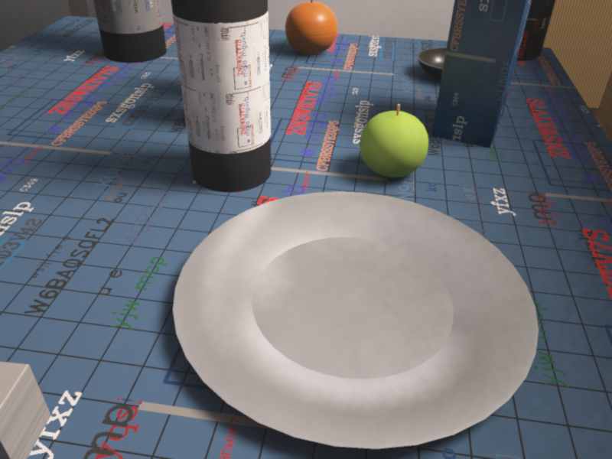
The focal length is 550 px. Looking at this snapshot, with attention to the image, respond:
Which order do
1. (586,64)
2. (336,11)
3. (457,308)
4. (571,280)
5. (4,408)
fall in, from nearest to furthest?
(4,408)
(457,308)
(571,280)
(336,11)
(586,64)

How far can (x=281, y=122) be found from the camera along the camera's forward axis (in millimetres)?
616

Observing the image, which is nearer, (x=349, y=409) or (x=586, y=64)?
(x=349, y=409)

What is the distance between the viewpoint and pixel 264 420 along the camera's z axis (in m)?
0.292

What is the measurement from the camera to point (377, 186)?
1.677 ft

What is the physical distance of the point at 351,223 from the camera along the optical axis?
448 millimetres

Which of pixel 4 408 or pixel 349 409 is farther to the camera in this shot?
pixel 349 409

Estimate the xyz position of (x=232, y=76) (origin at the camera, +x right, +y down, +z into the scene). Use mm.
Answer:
(-58, -122, 435)

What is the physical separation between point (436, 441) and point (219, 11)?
1.070 ft

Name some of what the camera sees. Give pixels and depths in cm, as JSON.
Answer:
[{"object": "plate", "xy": [355, 320], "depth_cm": 36.7}]

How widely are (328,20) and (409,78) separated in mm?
142

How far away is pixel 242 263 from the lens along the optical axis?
1.326 feet

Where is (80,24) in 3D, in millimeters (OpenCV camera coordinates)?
(-372, -339, 900)

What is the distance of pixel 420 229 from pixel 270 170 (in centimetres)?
16.0

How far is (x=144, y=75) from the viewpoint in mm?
723

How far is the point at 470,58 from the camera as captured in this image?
53.5 cm

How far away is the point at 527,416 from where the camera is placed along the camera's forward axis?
0.313 m

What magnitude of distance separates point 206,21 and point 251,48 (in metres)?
0.040
